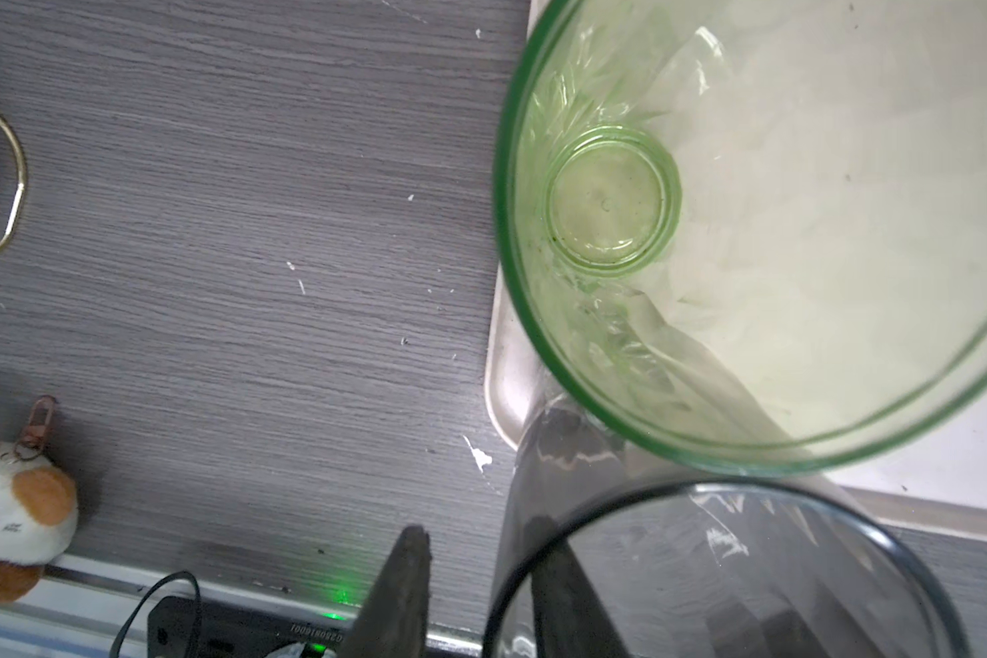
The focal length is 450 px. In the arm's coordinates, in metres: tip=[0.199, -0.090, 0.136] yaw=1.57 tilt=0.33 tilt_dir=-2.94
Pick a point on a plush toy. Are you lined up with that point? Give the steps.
Plush toy: at (1, 506)
Spot straight below the gripper: (489, 376)
Error right in the image ≈ -0.241 m
Error up in the image ≈ -0.062 m
Image right, in the arm's axes = (cos(yaw), sin(yaw)) = (cos(1.57), sin(1.57)) = (0.001, 1.000)
Image up, in the arm's axes = (-sin(yaw), cos(yaw)) = (-1.000, 0.001)
Move = error right × image right + error up × image up = -0.241 × (0.001, 1.000) + (-0.062) × (-1.000, 0.001) = (0.062, -0.241) m
Target = tip + move = (0.199, -0.090) + (0.062, -0.241) = (0.261, -0.331) m
Distance to move = √(0.062² + (-0.241)²) = 0.249 m
Lined up (within 0.02 m)? 0.249 ≥ 0.02, so no
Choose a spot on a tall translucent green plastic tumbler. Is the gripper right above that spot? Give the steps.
Tall translucent green plastic tumbler: at (796, 167)
Spot straight below the gripper: (489, 376)
Error right in the image ≈ 0.123 m
Error up in the image ≈ 0.086 m
Image right, in the arm's axes = (cos(yaw), sin(yaw)) = (cos(1.57), sin(1.57)) = (0.001, 1.000)
Image up, in the arm's axes = (-sin(yaw), cos(yaw)) = (-1.000, 0.001)
Move = error right × image right + error up × image up = 0.123 × (0.001, 1.000) + 0.086 × (-1.000, 0.001) = (-0.086, 0.123) m
Target = tip + move = (0.199, -0.090) + (-0.086, 0.123) = (0.113, 0.033) m
Distance to move = √((-0.086)² + 0.123²) = 0.150 m
Lined up (within 0.02 m)? 0.150 ≥ 0.02, so no
